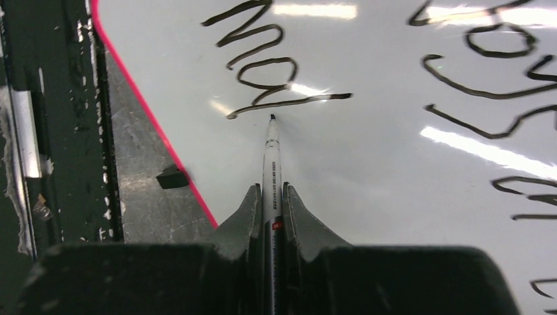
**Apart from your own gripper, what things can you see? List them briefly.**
White pen, whiteboard with black squiggles, small black block, silvery metal piece

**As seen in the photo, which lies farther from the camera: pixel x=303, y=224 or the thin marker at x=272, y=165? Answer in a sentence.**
The thin marker at x=272, y=165 is deeper.

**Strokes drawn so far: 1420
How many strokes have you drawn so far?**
I have drawn 1420 strokes so far.

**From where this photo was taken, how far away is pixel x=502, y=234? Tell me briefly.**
Roughly 6.8 in from the viewpoint.

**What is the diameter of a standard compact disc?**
12 centimetres

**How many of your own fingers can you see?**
Two

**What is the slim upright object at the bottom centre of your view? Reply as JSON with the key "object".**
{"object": "white pen or marker"}

